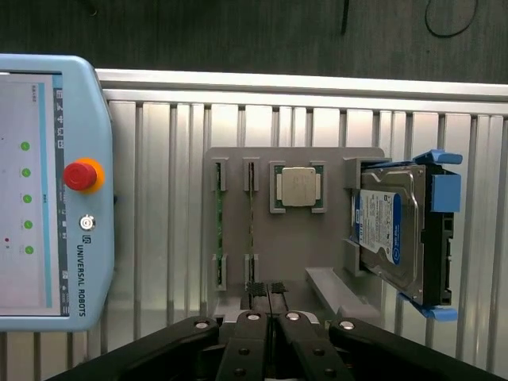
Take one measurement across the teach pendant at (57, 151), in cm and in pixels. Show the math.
Actual size ≈ 29.2 cm
Opposite edges: (57, 55), (57, 330)
Size in the image = 330 - 55 = 275 px
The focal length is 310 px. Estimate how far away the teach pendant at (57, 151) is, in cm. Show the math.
Distance from the camera = focal length * actual size / size in the image = 310 * 29.2 / 275 = 32.9 cm
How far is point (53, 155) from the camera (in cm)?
32.7
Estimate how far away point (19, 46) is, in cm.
118.2
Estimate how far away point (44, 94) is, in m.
0.32
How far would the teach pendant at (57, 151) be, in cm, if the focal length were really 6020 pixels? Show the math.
Distance from the camera = focal length * actual size / size in the image = 6020 * 29.2 / 275 = 639.2 cm
